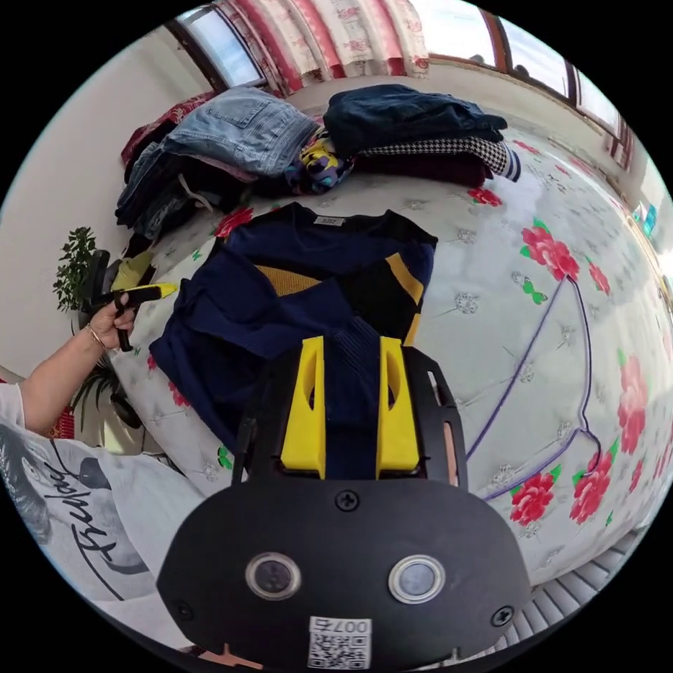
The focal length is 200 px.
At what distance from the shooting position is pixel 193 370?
326 mm

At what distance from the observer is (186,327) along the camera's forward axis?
14.38 inches

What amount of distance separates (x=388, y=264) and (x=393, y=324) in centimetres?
10.9

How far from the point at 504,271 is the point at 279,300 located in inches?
15.49

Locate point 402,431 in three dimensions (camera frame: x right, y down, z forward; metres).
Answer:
(0.024, 0.034, 0.065)

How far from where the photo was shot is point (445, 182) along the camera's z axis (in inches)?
14.78

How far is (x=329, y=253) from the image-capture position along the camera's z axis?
14.06 inches

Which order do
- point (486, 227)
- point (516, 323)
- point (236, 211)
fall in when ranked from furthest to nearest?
point (236, 211), point (486, 227), point (516, 323)

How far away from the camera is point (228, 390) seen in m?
0.299

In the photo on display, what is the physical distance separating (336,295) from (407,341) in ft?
0.426

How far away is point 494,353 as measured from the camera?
0.759 ft

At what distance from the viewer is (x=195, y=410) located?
11.79 inches

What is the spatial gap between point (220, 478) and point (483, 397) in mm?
424

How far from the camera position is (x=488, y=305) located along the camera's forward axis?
0.841 ft

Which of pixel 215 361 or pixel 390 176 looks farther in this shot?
pixel 390 176

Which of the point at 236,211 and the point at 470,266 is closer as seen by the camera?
the point at 470,266

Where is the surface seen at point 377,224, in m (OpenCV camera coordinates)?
(0.080, -0.217, 0.354)

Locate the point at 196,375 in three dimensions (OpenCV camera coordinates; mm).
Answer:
(-263, 70, 322)

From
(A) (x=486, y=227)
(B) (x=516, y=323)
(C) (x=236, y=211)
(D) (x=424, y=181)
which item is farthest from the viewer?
(C) (x=236, y=211)

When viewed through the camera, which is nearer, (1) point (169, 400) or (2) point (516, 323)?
(2) point (516, 323)

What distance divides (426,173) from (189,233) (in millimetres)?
839

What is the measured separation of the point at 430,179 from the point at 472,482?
623 mm

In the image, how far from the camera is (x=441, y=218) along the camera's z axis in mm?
336
